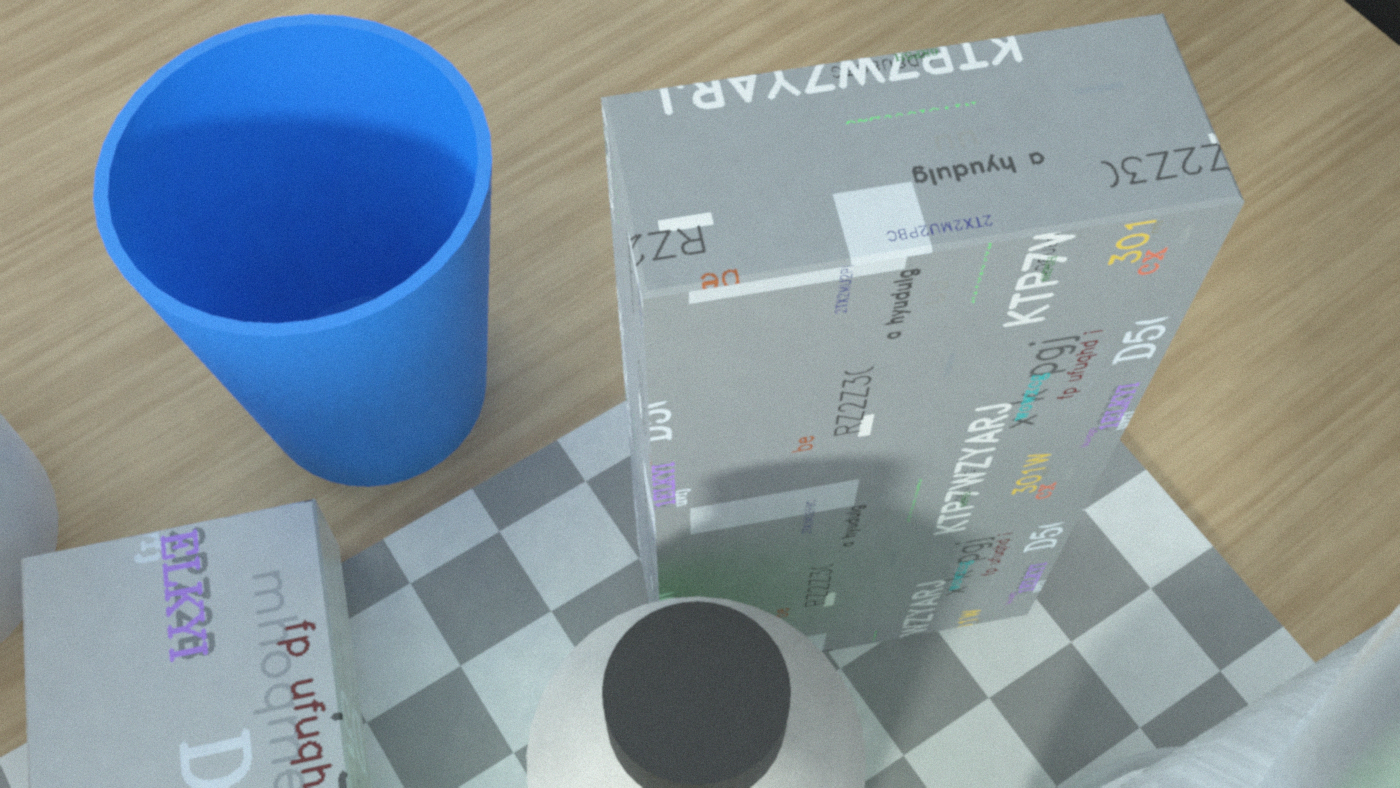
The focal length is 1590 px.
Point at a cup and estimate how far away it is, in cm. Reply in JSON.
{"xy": [311, 227], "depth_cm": 40.5}
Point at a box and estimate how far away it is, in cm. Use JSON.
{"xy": [900, 315], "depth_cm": 24.6}
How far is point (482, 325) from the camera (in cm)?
38.0
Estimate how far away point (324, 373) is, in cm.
33.7
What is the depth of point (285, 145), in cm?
38.2
